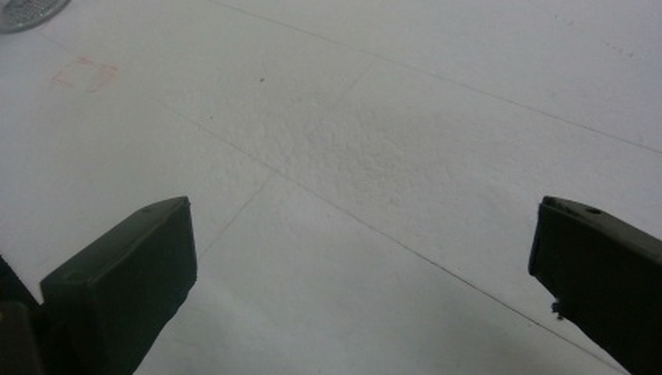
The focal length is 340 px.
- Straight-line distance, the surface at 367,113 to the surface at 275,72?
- About 6.7 centimetres.
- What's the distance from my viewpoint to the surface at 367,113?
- About 18.2 centimetres.
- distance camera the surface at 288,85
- About 20.0 centimetres.
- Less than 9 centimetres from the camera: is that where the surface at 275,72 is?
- No.
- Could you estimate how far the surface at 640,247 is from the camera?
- About 6.3 centimetres.
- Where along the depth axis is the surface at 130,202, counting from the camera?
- About 17.4 centimetres.
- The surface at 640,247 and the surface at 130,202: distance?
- About 19.5 centimetres.
